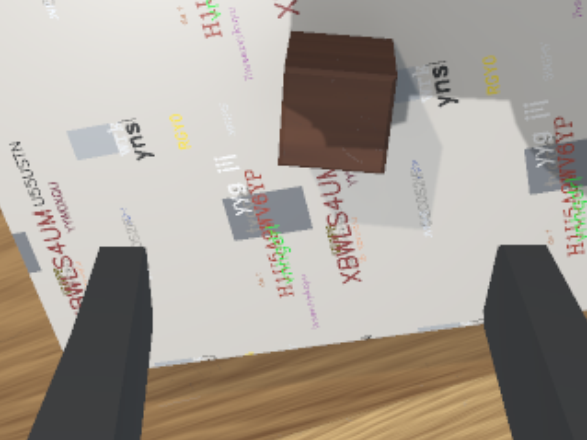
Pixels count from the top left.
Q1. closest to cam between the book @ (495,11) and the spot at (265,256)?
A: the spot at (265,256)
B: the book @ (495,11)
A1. B

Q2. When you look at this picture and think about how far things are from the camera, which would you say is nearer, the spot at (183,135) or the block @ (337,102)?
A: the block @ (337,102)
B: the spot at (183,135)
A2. A

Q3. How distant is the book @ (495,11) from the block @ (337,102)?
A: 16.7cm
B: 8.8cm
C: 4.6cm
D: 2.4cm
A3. C

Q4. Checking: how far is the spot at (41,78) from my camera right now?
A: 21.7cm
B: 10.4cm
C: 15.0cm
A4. A

